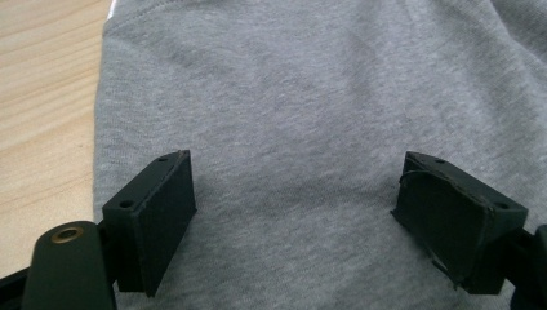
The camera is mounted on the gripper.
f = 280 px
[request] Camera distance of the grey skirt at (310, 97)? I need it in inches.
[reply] 4.8
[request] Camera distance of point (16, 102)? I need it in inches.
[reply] 5.1
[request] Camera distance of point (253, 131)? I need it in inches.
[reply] 4.5
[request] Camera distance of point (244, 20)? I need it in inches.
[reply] 5.7
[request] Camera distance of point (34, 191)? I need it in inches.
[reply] 4.2
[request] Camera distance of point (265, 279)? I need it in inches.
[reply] 3.5
